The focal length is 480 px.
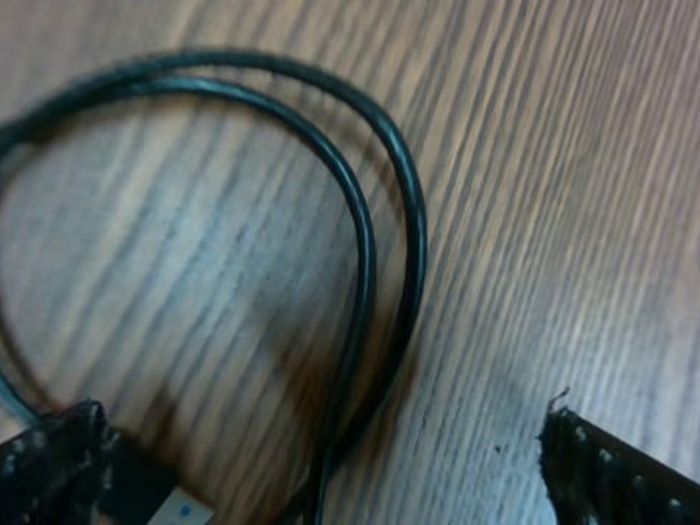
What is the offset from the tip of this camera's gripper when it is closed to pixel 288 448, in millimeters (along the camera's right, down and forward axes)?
(-12, 16, 31)

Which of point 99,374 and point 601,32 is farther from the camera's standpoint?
point 601,32

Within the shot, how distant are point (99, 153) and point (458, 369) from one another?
116mm

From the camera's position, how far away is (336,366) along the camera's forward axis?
129mm

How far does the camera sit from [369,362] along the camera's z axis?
0.428 feet

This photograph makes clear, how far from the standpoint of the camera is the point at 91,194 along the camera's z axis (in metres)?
0.126

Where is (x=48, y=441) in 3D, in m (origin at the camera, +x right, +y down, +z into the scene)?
(-0.048, 0.029, 0.073)

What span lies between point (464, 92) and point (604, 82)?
0.044m

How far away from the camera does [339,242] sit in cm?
13.2

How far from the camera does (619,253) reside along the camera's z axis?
5.53 inches

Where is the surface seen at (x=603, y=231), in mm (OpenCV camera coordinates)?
(74, -9, 140)

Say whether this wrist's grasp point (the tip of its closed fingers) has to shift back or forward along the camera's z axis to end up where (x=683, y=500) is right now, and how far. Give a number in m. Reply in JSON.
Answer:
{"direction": "back", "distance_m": 0.033}

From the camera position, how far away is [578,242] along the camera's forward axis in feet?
0.457

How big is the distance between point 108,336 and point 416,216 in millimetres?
88

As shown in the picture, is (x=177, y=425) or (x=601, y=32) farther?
(x=601, y=32)

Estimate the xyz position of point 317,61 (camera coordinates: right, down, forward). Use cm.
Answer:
(-1.0, -5.8, 13.6)

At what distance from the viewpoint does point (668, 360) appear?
5.48 inches

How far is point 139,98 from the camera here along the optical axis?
130 millimetres

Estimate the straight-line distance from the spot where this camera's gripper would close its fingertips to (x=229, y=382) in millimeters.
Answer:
42

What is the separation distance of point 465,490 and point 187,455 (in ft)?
0.249

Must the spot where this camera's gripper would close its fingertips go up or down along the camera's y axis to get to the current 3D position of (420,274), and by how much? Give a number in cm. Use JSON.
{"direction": "up", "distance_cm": 3.1}

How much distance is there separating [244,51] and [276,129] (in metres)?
0.022

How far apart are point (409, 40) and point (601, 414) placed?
0.121 meters

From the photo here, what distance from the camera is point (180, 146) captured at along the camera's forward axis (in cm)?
13.0
